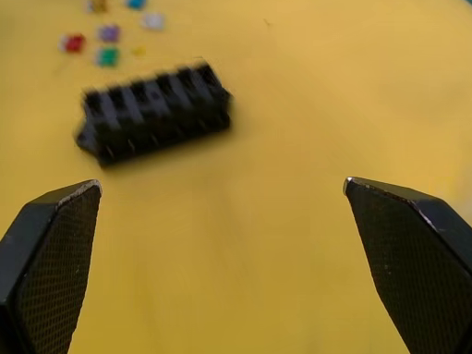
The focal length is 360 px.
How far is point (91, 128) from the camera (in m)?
0.21
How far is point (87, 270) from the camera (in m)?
0.09
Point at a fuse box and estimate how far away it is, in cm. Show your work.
Location: (154, 112)
Edges: (77, 134), (230, 95)
Size in pixels = √((230 − 77)² + (134 − 95)²) = 158 px
Real size ≈ 10.1 cm
Depth = focal length × real size ÷ size in pixels = 360 × 10.1 ÷ 158 = 23.0 cm
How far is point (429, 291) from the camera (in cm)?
6.8
